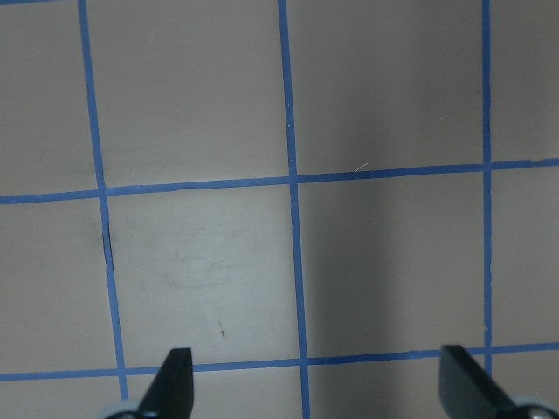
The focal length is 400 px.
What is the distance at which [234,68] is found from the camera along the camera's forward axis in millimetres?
490

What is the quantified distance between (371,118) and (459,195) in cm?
14.7

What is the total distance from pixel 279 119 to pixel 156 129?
0.151 m

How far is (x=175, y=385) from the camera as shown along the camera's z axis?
0.124m

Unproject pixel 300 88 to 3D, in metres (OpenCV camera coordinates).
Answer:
(0.021, -0.147, 0.492)

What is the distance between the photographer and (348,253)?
51.4 centimetres

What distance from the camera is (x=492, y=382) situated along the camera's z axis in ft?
0.387

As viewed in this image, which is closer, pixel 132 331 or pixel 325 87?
pixel 325 87

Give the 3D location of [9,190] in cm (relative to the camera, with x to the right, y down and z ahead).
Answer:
(-34.6, -2.3, 50.8)

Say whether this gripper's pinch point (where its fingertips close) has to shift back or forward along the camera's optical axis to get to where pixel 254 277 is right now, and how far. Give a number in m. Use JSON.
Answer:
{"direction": "forward", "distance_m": 0.358}

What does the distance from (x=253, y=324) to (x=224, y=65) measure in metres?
0.328

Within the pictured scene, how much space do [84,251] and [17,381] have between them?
7.97 inches

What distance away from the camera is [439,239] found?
511 mm

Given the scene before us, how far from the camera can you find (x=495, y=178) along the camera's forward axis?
1.647ft

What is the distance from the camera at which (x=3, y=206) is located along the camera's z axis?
20.09 inches

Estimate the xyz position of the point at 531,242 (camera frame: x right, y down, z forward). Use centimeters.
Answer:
(31.4, 4.2, 51.0)

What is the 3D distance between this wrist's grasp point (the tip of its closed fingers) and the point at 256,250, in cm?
35.7

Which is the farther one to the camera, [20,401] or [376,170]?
[20,401]

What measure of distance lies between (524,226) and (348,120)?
0.259 meters

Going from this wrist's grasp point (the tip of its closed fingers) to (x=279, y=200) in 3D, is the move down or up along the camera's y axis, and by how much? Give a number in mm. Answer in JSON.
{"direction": "up", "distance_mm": 69}

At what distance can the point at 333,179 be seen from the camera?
504 millimetres

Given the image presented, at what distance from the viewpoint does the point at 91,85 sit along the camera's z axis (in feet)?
1.620

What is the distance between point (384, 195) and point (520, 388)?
1.038 feet

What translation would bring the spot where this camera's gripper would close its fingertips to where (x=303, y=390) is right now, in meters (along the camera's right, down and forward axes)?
(0.015, 0.182, 0.373)

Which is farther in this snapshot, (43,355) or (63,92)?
(43,355)
